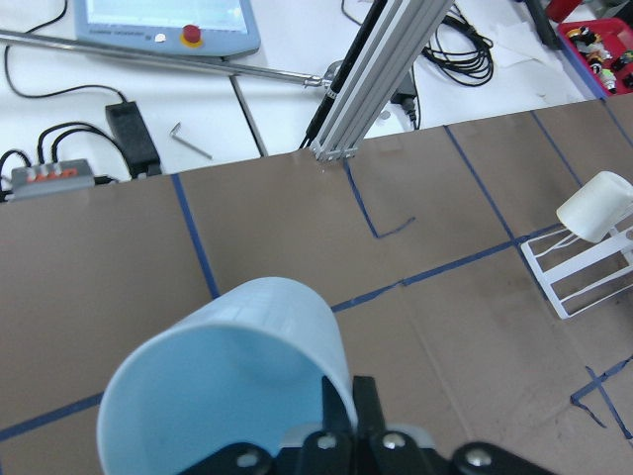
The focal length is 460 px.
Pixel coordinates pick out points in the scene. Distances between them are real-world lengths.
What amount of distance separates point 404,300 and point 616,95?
2.739ft

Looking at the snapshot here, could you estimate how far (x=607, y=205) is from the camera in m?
0.637

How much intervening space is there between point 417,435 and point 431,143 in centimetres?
71.9

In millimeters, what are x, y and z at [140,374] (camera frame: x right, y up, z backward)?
(-60, -46, -155)

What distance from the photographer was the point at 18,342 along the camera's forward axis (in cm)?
46.1

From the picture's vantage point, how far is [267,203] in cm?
62.7

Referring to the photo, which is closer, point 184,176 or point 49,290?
point 49,290

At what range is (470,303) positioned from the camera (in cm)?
66.9

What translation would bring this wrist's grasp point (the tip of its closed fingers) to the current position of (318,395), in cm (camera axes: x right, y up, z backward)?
(-1.2, -0.7, -3.0)

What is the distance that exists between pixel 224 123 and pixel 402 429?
0.700 metres

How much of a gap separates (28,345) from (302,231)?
1.112 ft

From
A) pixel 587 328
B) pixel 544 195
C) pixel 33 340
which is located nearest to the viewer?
pixel 33 340

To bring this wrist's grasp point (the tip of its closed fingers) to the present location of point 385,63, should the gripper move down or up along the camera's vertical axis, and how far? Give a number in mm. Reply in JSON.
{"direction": "up", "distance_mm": 258}

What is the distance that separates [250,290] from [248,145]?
60.3 cm

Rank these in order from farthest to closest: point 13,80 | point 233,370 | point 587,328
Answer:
1. point 587,328
2. point 13,80
3. point 233,370

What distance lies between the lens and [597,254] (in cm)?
63.7

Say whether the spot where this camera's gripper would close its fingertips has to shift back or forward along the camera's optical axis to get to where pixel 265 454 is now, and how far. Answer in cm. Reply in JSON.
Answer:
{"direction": "back", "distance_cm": 5.3}

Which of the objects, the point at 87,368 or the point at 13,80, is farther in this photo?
the point at 13,80

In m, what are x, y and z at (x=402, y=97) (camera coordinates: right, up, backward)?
(0.163, 0.279, -0.901)

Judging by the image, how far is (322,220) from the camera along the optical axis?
64.5cm

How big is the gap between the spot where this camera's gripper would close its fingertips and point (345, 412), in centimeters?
3.1

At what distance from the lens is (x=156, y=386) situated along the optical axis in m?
0.161

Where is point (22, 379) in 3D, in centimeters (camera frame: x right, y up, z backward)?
(-29.1, -13.7, -44.8)

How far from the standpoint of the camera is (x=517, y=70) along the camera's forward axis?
111.1cm

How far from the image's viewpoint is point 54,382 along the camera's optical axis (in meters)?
0.456

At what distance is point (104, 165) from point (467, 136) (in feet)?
1.981

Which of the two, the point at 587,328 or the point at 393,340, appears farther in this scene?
the point at 587,328
